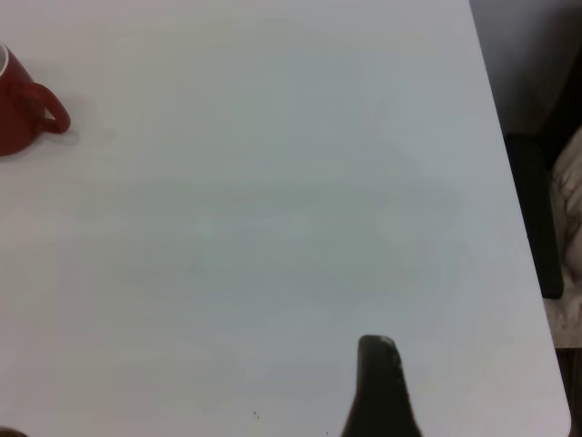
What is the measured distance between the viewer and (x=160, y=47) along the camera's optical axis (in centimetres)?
64.2

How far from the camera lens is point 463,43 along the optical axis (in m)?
0.645

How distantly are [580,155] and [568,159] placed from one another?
0.073 feet

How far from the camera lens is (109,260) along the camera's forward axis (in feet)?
1.689

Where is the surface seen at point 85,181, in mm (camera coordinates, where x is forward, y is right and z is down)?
(556, -200, -42)

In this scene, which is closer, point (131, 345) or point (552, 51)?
point (131, 345)

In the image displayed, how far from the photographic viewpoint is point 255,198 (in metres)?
0.547

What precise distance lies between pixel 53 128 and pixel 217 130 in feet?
0.546

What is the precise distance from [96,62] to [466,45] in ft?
1.390

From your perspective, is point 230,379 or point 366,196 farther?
point 366,196

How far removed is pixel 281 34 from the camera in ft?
2.144

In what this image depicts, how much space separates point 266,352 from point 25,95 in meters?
0.321

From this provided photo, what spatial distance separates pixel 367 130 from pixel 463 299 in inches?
7.93

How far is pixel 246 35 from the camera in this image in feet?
2.138

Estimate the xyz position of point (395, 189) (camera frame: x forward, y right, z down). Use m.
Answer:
(0.551, 0.109, -0.033)

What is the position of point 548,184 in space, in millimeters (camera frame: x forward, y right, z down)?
(866, 407, -60)

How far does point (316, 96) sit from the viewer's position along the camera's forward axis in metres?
0.609

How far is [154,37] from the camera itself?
0.650 m

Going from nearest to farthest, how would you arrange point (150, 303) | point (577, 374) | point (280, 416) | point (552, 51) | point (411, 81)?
point (280, 416)
point (150, 303)
point (411, 81)
point (577, 374)
point (552, 51)

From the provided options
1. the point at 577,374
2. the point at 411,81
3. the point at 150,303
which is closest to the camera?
the point at 150,303

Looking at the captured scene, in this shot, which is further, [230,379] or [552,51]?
[552,51]

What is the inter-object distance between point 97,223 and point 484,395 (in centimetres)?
37.8

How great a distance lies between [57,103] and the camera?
545 millimetres
